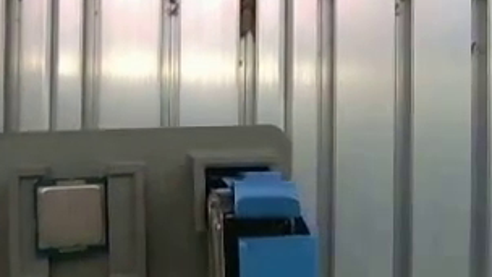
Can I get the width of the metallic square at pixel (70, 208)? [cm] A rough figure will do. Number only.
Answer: 3
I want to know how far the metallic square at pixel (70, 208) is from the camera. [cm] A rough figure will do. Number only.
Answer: 31
